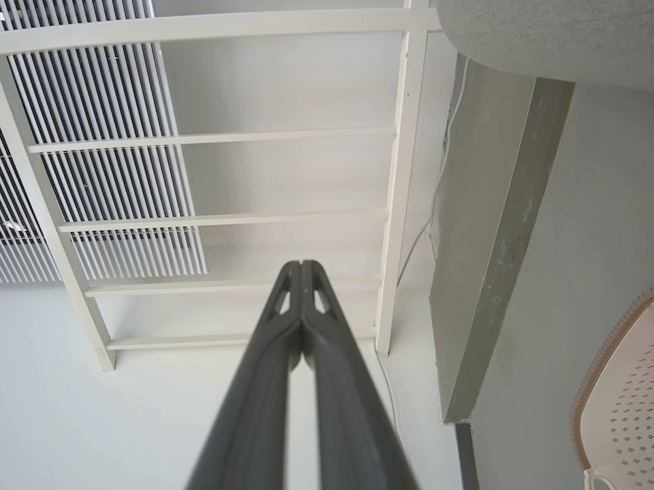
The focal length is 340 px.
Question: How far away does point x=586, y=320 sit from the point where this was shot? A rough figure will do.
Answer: approx. 0.59 m

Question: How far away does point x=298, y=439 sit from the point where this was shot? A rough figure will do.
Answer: approx. 0.92 m

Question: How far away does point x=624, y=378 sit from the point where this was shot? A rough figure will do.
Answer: approx. 0.40 m

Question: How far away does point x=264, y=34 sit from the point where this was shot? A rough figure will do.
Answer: approx. 0.61 m

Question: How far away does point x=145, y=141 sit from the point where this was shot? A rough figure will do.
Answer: approx. 0.68 m

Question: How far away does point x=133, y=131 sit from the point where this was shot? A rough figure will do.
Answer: approx. 0.70 m

